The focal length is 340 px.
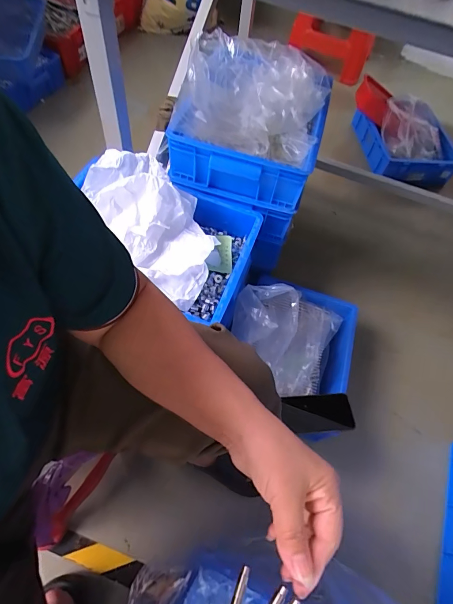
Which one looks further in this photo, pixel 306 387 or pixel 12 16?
pixel 12 16

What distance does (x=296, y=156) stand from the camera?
723mm

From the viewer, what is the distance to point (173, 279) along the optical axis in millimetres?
619

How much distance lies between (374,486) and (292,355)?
0.38 metres

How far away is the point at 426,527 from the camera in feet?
2.47

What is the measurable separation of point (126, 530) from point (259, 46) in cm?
111.2

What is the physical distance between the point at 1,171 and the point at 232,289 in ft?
1.62

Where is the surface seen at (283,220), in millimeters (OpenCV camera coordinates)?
(131, -185, 786)

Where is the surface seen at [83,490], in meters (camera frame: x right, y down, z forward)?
(-0.272, 0.358, 0.653)

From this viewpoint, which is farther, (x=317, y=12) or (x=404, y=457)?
(x=404, y=457)

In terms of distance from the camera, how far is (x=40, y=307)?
0.24 meters

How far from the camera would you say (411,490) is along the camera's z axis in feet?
2.63

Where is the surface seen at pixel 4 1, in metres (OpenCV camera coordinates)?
(-0.773, -1.043, 1.196)

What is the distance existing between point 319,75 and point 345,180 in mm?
396

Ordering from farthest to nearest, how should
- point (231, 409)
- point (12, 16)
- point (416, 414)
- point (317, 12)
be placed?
point (12, 16)
point (416, 414)
point (317, 12)
point (231, 409)

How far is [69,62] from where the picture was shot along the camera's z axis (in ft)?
4.13

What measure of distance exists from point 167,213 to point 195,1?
3.814 feet

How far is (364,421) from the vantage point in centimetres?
89.4

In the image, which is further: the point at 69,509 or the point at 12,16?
the point at 12,16

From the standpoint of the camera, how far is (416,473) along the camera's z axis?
0.81 meters

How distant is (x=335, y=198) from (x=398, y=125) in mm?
473

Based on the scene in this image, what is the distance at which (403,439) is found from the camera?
33.55 inches

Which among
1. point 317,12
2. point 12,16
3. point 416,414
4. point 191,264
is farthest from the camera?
point 12,16
